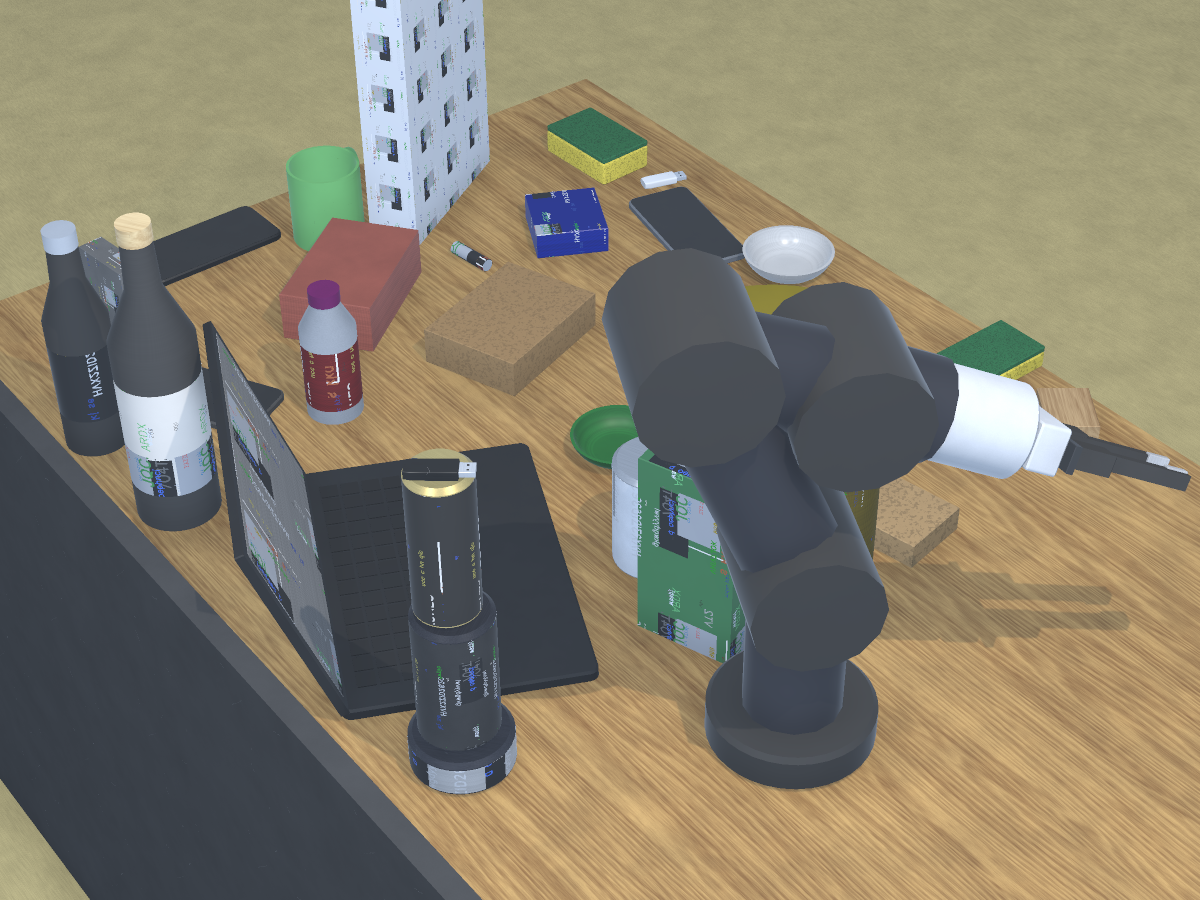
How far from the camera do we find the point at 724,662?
5.696ft

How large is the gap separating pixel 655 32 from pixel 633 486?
229.8 centimetres

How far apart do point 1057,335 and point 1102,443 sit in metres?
1.612

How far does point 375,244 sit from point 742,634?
0.646 meters

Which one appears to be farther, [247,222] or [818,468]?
[247,222]

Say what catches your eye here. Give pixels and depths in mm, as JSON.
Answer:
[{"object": "plug", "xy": [437, 469], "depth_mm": 1508}, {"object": "bottle", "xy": [160, 391], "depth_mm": 1823}]

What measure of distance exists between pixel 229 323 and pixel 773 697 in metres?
0.794

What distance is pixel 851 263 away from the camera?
224.8cm

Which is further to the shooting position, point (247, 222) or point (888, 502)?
point (247, 222)

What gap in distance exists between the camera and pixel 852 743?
1.662 m

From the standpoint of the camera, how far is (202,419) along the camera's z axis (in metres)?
1.871

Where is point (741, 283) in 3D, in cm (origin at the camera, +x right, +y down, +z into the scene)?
(9.9, -11.6, 149.6)

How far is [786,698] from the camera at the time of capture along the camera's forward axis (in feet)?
5.402

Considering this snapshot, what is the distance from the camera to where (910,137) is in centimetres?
364.7

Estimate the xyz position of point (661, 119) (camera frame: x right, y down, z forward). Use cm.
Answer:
(10.6, -56.9, 370.1)

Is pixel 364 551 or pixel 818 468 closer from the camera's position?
pixel 818 468

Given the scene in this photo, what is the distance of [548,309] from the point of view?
6.944 ft

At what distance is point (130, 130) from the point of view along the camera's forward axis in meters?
3.684
